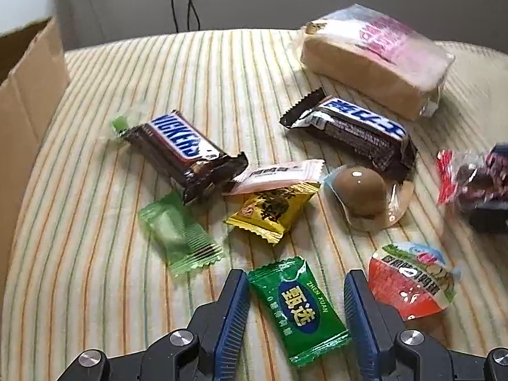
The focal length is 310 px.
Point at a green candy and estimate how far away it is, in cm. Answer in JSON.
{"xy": [309, 327], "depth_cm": 10.9}
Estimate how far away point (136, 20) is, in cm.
49.2
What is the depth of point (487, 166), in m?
0.145
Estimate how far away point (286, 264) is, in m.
0.124
